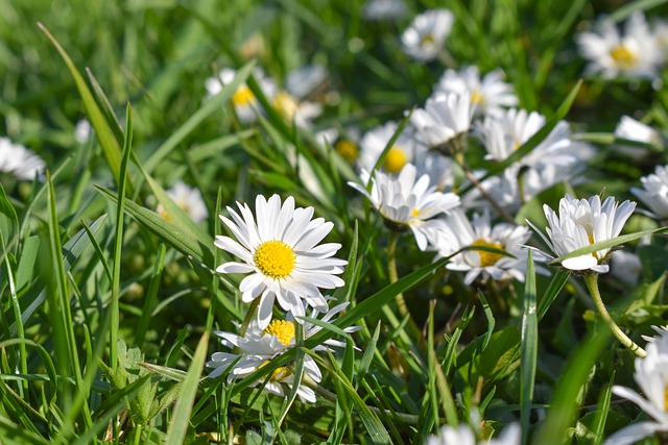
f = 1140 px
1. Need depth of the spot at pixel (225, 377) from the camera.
About 20.1 centimeters from the camera.
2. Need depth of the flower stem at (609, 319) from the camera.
About 19.3 centimeters from the camera.
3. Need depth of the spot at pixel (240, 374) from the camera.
About 19.7 centimeters from the camera.
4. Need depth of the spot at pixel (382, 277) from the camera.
About 23.4 centimeters from the camera.
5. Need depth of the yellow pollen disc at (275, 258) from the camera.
About 20.1 centimeters from the camera.
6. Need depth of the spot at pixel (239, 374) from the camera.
About 19.7 centimeters from the camera.
